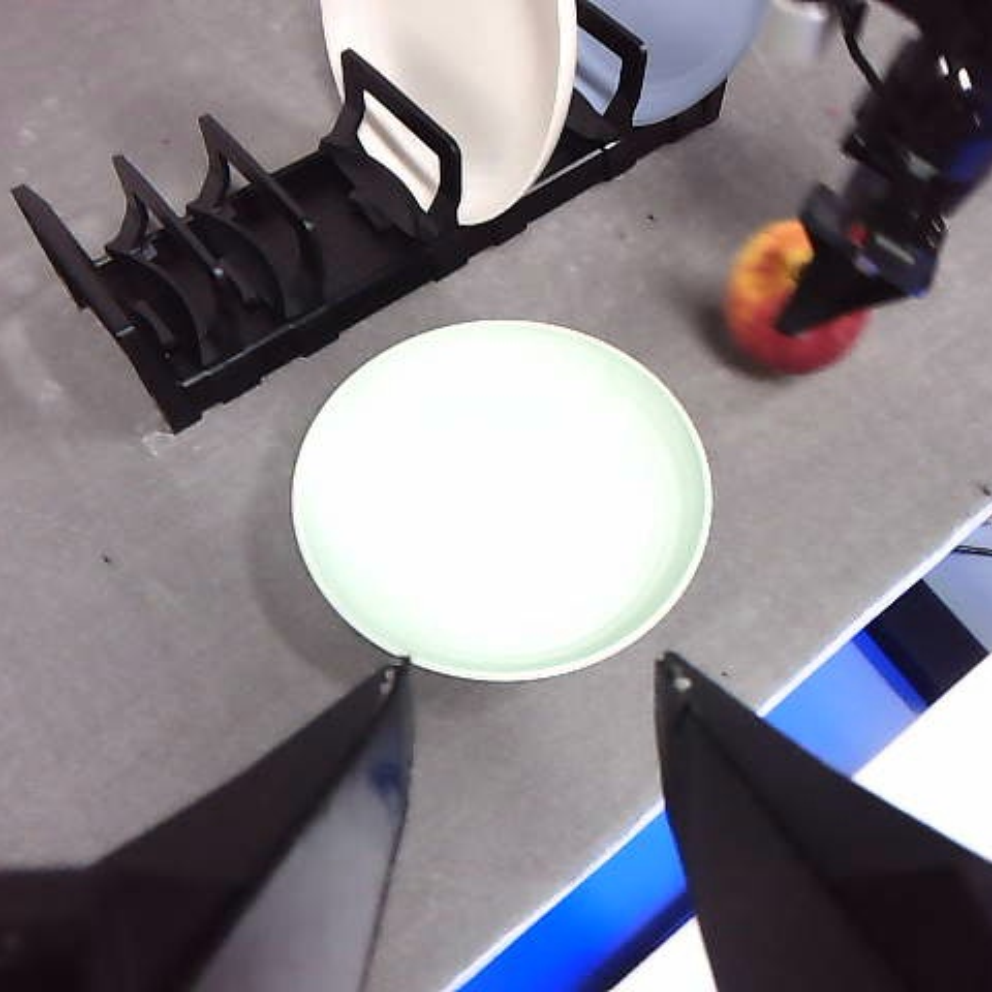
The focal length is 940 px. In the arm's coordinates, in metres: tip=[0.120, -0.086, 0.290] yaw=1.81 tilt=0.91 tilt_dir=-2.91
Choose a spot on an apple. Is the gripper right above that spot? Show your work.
Apple: at (761, 300)
Spot straight below the gripper: (536, 965)
Gap right in the picture: about 0.118 m
Gap up in the picture: about 0.302 m
Picture right, in the arm's axes = (cos(yaw), sin(yaw)) = (cos(1.81), sin(1.81)) = (-0.237, 0.972)
Picture up, in the arm's axes = (-sin(yaw), cos(yaw)) = (-0.972, -0.237)
Move = gap right * picture right + gap up * picture up = 0.118 * (-0.237, 0.972) + 0.302 * (-0.972, -0.237) = (-0.322, 0.043) m
Goal = tip + move = (0.120, -0.086) + (-0.322, 0.043) = (-0.202, -0.043) m
Length of the move = sqrt((-0.322)^2 + 0.043^2) = 0.325 m
Lined up (within 0.02 m)? 0.325 >= 0.02, so no
